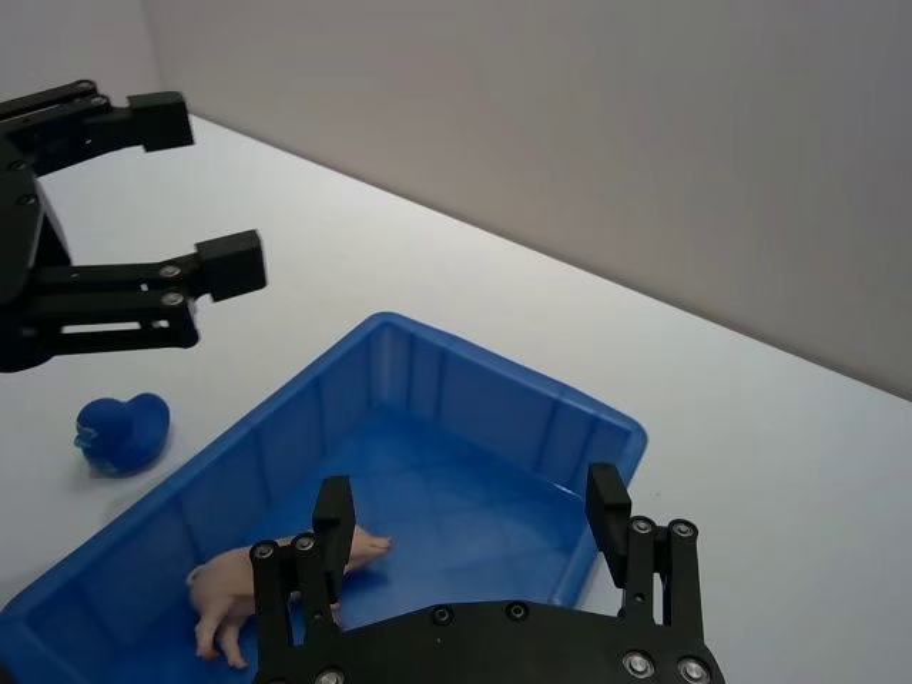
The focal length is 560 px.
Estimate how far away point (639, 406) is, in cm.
41.1
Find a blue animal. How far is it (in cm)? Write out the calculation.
Position in the image: (121, 432)
Opposite edges: (119, 400), (127, 477)
Span in the image = √((127 − 119)² + (477 − 400)²) = 77 px
Actual span ≈ 4.6 cm
Distance = focal length × actual span ÷ span in the image = 560 × 4.6 ÷ 77 = 33.5 cm
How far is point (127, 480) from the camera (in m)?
0.330
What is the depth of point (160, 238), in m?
0.533
